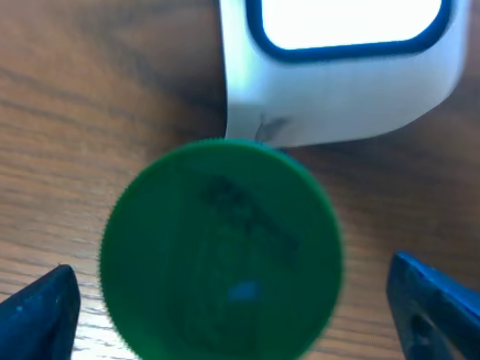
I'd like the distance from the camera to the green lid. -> It's about 9.7cm away.
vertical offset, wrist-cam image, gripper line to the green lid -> Offset is 0.6cm up.
